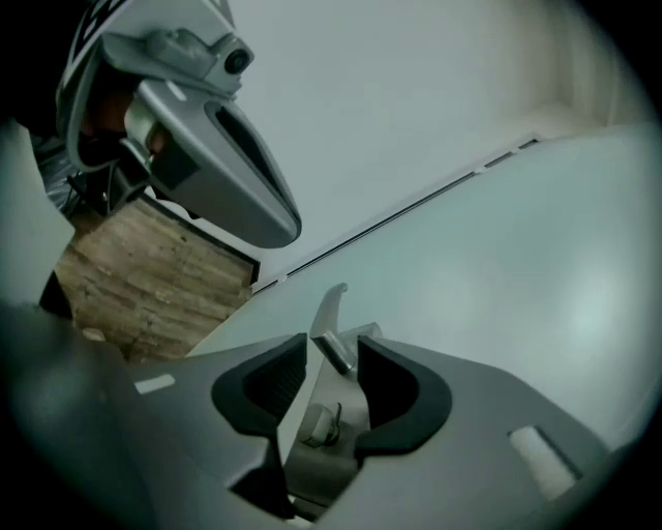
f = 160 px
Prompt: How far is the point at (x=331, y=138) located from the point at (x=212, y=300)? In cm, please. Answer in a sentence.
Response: The distance separating the point at (x=331, y=138) and the point at (x=212, y=300) is roughly 113.0 cm.

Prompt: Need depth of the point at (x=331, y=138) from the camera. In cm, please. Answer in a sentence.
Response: In this image, the depth of the point at (x=331, y=138) is roughly 58.8 cm.

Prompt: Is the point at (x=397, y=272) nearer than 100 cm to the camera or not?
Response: Yes.

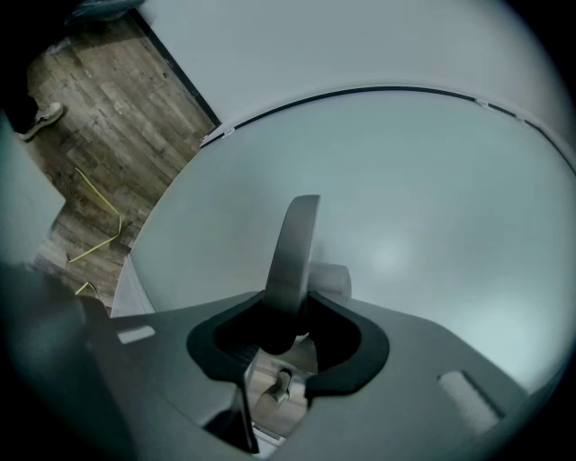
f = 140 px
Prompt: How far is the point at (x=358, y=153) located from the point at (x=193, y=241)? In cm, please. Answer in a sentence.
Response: The distance separating the point at (x=358, y=153) and the point at (x=193, y=241) is roughly 40.9 cm.

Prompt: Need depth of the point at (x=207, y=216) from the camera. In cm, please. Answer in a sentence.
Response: In this image, the depth of the point at (x=207, y=216) is roughly 31.5 cm.

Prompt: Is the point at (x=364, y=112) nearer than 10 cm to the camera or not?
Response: No.

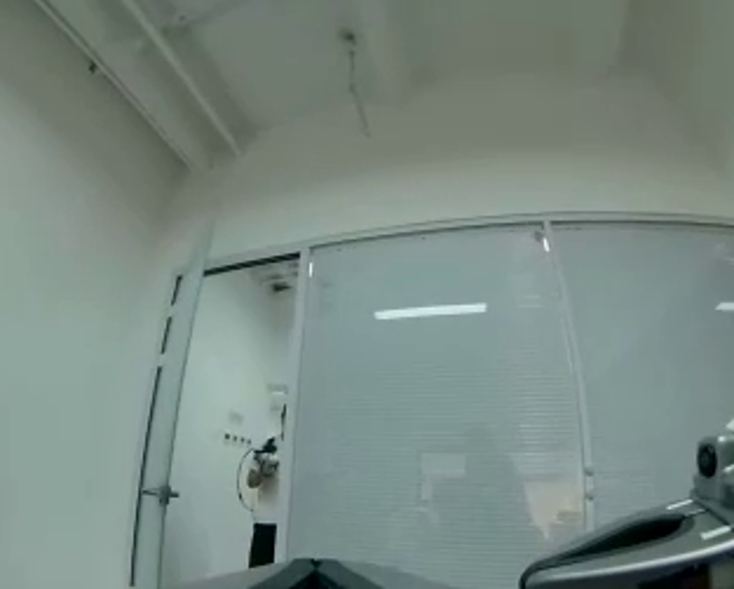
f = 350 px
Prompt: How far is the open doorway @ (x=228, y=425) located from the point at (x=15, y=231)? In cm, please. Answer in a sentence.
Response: The distance separating the open doorway @ (x=228, y=425) and the point at (x=15, y=231) is roughly 142.5 cm.

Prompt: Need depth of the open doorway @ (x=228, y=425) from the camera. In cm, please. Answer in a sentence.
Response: In this image, the depth of the open doorway @ (x=228, y=425) is roughly 154.9 cm.

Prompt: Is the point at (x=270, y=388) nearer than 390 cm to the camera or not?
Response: Yes.

